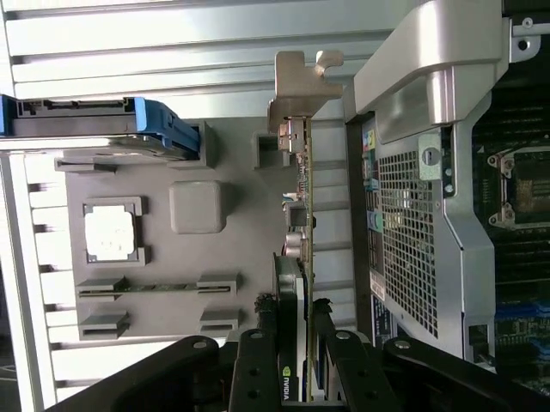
(1) Does the spot at pixel [320, 166] or the spot at pixel [440, 196] sit farther from the camera? Use a full sentence.
Solution: Of the spot at pixel [320, 166] and the spot at pixel [440, 196], the camera is farther from the spot at pixel [320, 166].
(2) Give the depth of the spot at pixel [333, 191] relative to the camera. Report lengths in cm. Use a full sentence.
Solution: The depth at the spot at pixel [333, 191] is 33.0 cm.
(3) distance camera the spot at pixel [120, 348]
Report lengths in cm. Use a full sentence.
Solution: The depth of the spot at pixel [120, 348] is 34.0 cm.
(4) Checking: how far is the spot at pixel [184, 251] from my camera right now in cm? Use a full sentence.
Solution: Seen from the camera, the spot at pixel [184, 251] lies at a depth of 32.7 cm.
